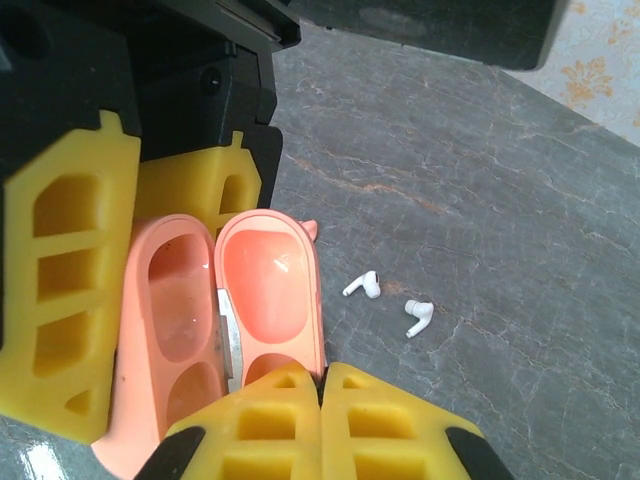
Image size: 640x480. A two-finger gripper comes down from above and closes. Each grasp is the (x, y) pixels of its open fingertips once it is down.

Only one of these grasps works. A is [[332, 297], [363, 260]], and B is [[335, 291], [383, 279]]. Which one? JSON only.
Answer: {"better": "B", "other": "slips"}

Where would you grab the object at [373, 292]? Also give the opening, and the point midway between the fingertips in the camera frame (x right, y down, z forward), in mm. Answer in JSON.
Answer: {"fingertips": [[346, 307], [377, 269]], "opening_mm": 45, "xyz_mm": [33, 44, 334]}

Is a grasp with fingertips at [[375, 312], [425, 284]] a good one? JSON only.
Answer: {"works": false, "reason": "slips"}

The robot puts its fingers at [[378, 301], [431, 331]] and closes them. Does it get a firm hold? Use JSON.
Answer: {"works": false, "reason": "slips"}

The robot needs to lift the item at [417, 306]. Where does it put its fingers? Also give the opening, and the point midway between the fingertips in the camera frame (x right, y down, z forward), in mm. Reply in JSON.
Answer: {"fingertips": [[387, 331], [439, 303]], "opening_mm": 52, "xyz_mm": [74, 66, 320]}

